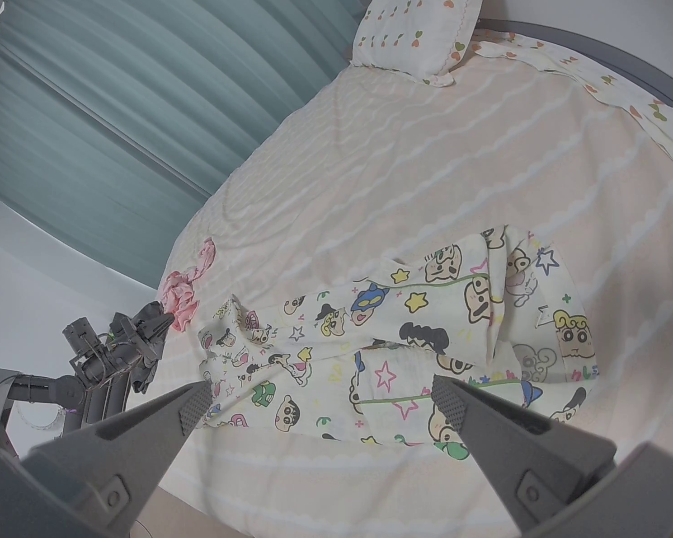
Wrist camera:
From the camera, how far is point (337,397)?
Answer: 246 millimeters.
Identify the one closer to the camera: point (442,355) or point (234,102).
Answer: That's point (442,355).
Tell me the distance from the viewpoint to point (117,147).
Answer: Approximately 1094 millimeters.
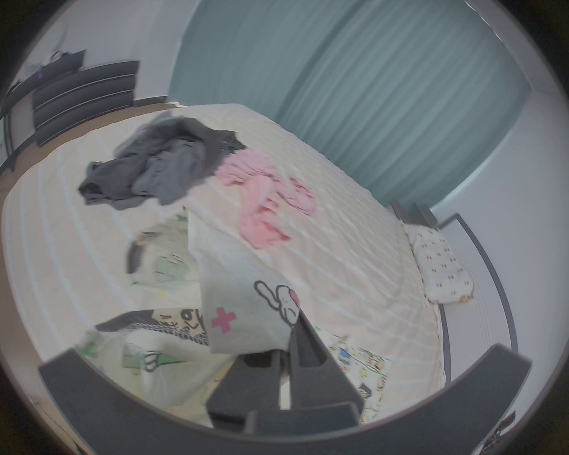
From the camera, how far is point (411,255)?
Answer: 806 millimeters.
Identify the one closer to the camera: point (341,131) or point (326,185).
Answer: That's point (326,185).
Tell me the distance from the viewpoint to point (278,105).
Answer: Approximately 1113 millimeters.
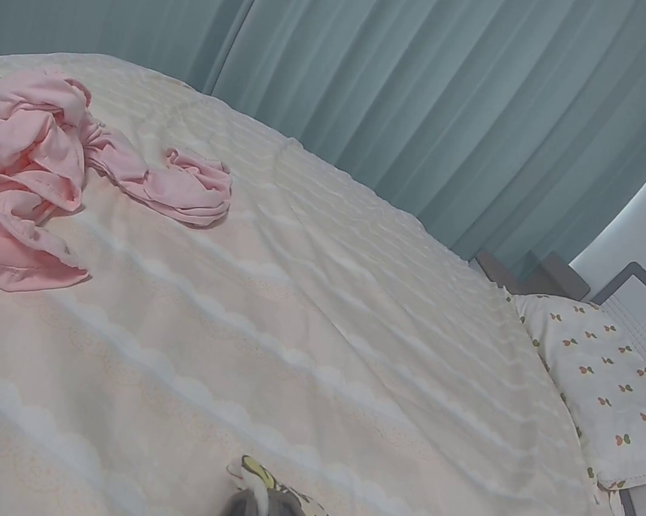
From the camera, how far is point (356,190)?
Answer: 869 millimeters.
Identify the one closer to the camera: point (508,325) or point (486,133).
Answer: That's point (508,325).
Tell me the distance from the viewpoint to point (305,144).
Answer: Approximately 1248 millimeters.
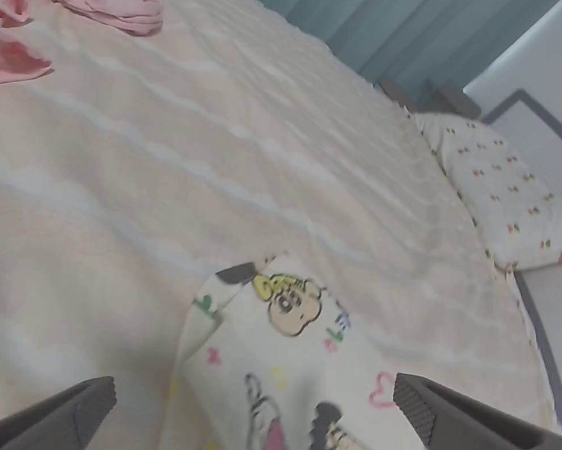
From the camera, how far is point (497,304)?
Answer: 507 millimeters.
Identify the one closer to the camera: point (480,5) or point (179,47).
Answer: That's point (179,47).
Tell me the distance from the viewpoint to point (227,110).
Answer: Approximately 275 millimeters.
